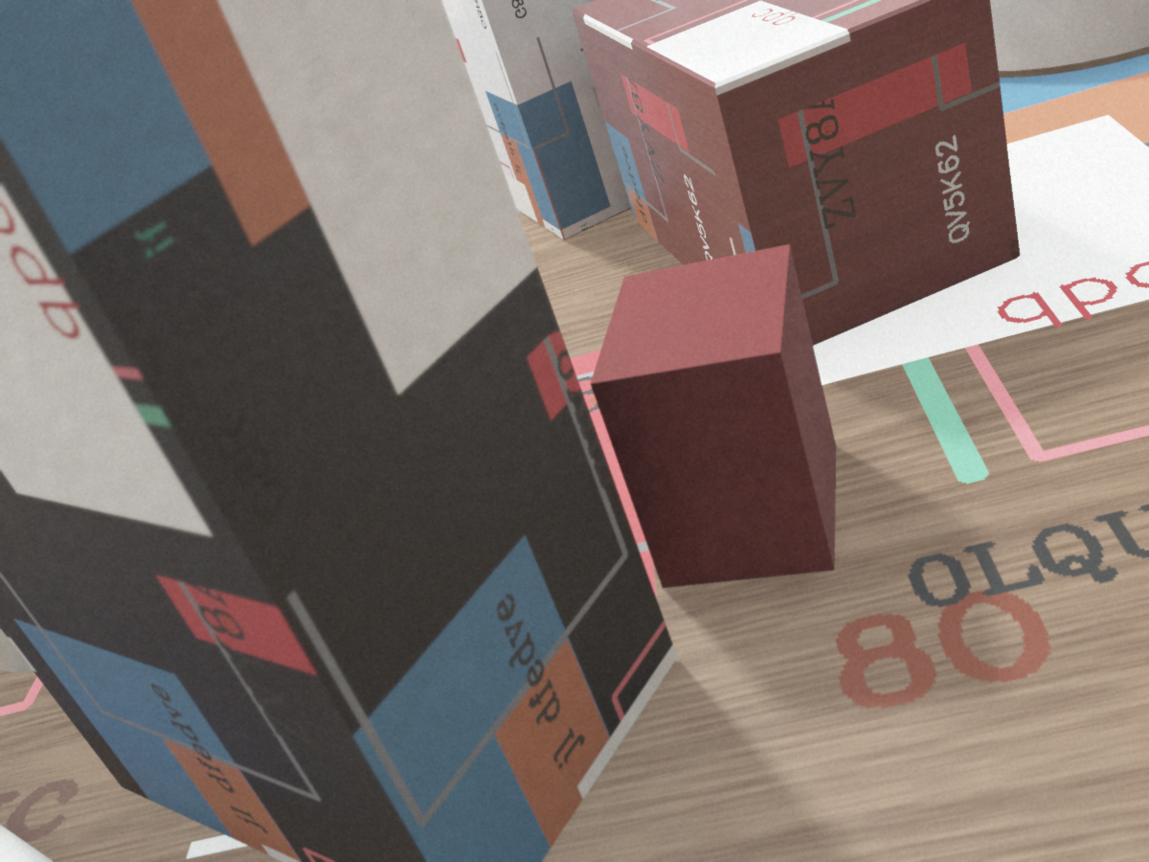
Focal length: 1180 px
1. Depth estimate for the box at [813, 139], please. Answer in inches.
Roughly 10.7 in
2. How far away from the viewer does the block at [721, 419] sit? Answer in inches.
Roughly 8.3 in
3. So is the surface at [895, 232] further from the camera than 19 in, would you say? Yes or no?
No
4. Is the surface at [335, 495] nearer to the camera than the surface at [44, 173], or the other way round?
The surface at [44, 173]
